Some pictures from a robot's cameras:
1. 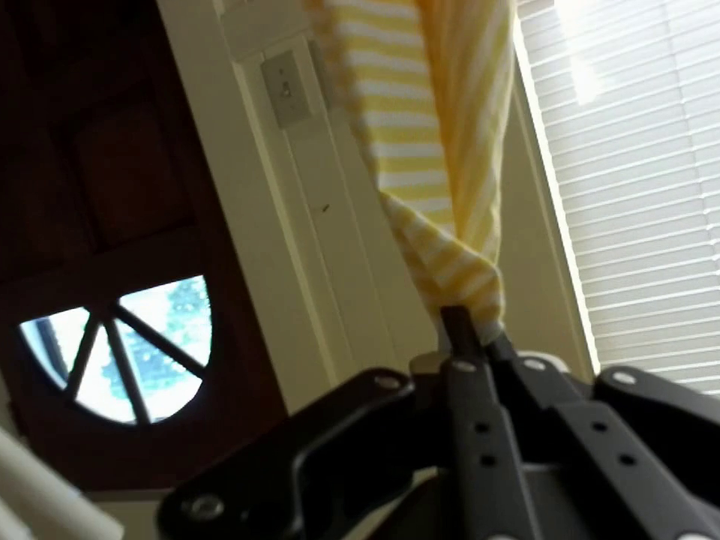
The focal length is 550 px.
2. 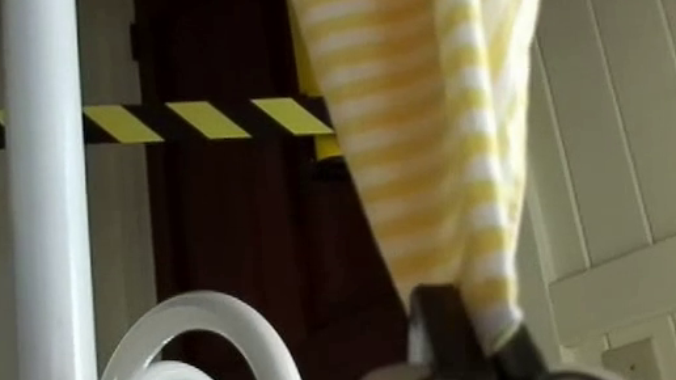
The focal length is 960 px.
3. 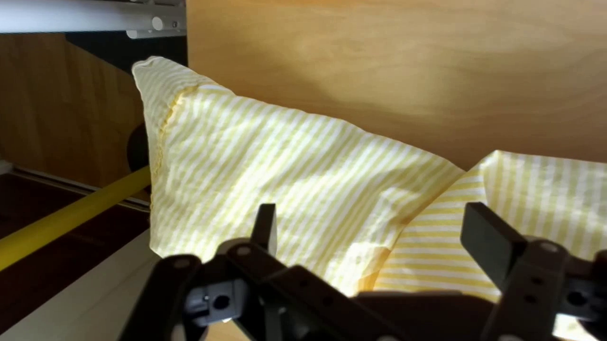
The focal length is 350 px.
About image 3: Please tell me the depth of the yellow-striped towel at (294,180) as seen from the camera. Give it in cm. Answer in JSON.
{"estimate_cm": 27.7}
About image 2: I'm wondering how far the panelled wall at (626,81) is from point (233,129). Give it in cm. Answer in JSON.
{"estimate_cm": 47.0}
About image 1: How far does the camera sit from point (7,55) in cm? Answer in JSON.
{"estimate_cm": 128.8}
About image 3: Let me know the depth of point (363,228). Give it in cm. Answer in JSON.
{"estimate_cm": 27.2}
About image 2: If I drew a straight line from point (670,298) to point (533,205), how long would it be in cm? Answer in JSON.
{"estimate_cm": 23.8}
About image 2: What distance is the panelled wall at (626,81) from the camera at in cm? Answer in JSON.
{"estimate_cm": 116.6}
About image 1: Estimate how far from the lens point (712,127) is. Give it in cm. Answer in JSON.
{"estimate_cm": 70.1}
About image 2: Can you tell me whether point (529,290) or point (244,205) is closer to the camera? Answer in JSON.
{"estimate": "point (529,290)"}
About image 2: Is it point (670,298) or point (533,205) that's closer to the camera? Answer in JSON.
{"estimate": "point (670,298)"}
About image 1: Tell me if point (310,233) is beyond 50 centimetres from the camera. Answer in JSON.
{"estimate": true}
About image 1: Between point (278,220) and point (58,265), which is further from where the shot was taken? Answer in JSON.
{"estimate": "point (58,265)"}
